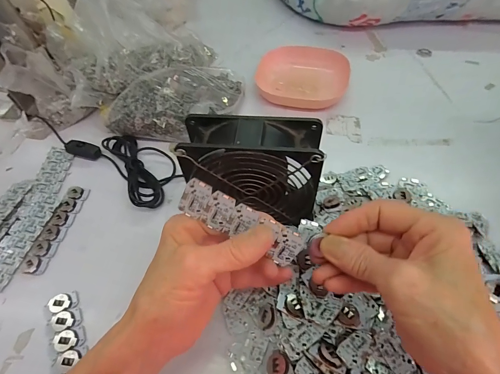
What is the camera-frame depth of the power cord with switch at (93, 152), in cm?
37.6
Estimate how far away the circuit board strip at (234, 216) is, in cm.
20.1
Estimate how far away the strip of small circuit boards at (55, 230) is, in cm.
32.1
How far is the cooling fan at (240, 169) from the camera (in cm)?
27.5
